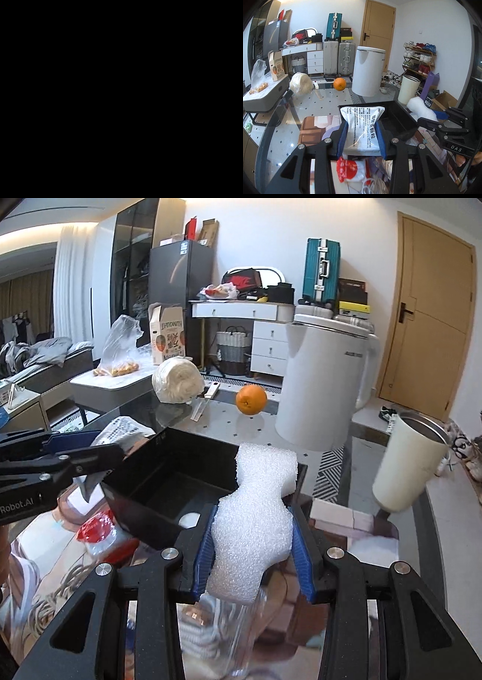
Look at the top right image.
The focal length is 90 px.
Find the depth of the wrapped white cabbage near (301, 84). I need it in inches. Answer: 13.2
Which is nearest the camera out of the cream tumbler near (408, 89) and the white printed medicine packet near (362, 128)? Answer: white printed medicine packet
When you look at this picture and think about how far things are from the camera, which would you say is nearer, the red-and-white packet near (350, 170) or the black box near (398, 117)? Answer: red-and-white packet
